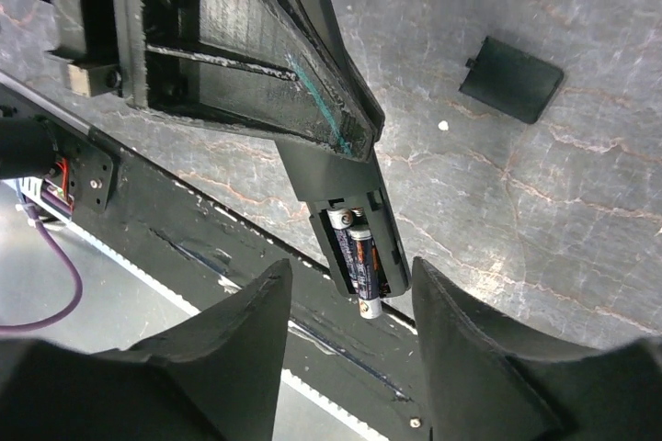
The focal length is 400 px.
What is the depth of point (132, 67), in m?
0.129
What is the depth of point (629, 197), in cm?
25.7
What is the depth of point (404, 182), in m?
0.309
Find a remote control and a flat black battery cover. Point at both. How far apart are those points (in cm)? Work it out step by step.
Remote control: pixel (327, 179), depth ≈ 16.0 cm
Flat black battery cover: pixel (510, 77), depth ≈ 26.4 cm
Offset in the image plane ≈ 13.9 cm
Depth offset = 26.4 - 16.0 = 10.4 cm
Straight-line distance = sqrt(offset in the image plane^2 + depth offset^2) = sqrt(13.9^2 + 10.4^2) = 17.4 cm
